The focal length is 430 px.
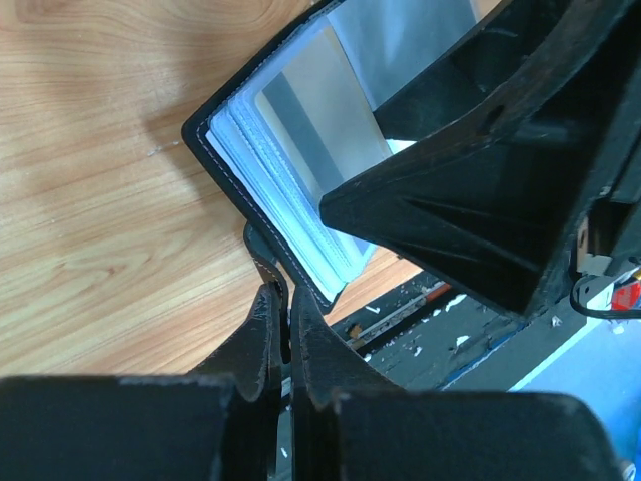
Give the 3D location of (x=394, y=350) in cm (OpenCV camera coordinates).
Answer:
(4.5, 6.8, 27.3)

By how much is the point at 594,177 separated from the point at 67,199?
159 millimetres

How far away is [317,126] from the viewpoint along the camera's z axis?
16.9 centimetres

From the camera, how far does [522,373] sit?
364mm

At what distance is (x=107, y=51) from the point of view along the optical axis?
0.144m

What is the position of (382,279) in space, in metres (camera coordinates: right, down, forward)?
(0.034, 0.022, 0.248)

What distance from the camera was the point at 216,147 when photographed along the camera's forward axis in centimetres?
14.7

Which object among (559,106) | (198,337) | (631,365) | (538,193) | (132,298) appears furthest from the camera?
(631,365)

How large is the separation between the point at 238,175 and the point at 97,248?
0.202ft

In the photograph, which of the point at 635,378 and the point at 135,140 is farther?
the point at 635,378

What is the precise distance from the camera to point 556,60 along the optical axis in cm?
9.1

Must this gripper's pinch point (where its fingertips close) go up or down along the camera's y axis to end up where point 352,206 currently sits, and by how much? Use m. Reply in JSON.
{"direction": "up", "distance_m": 0.031}

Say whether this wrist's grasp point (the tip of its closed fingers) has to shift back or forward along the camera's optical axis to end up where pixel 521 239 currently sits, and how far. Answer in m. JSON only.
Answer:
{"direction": "back", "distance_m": 0.021}

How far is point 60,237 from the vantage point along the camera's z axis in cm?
15.1

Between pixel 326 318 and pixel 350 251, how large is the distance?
0.192 ft

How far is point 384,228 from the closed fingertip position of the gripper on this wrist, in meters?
0.041

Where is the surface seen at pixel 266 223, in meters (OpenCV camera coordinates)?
(-0.021, -0.006, 0.165)

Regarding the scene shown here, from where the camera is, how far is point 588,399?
0.465 meters

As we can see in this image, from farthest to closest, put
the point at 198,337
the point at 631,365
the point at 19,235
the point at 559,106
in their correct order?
the point at 631,365
the point at 198,337
the point at 19,235
the point at 559,106

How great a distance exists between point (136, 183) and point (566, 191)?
140mm

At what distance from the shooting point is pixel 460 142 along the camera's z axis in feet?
0.380

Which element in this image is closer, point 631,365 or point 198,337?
point 198,337

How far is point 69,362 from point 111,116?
0.097 meters

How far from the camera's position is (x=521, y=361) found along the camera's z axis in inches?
14.07

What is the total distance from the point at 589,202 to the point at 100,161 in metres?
0.151

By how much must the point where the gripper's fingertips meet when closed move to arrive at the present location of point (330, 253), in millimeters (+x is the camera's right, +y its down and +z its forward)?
(15, -14, 34)

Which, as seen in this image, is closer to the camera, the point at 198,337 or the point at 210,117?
the point at 210,117
